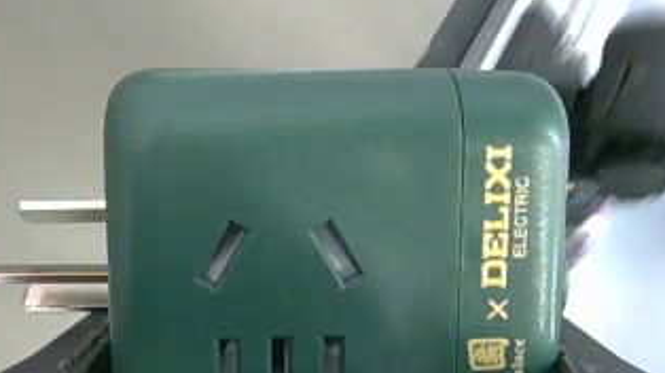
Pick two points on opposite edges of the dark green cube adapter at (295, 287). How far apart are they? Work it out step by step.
Real span: about 5.6 cm
Opposite edges: (110, 289), (563, 286)
Apparent span = sqrt((563 - 110)^2 + (289 - 286)^2) = 453 px
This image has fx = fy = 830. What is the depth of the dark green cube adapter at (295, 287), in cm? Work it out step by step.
Distance from the camera = focal length * real span / apparent span = 830 * 5.6 / 453 = 10.3 cm
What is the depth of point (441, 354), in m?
0.101
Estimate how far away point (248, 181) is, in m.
0.098
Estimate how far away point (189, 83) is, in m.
0.101
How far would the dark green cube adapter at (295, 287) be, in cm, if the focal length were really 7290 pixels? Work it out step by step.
Distance from the camera = focal length * real span / apparent span = 7290 * 5.6 / 453 = 90.1 cm
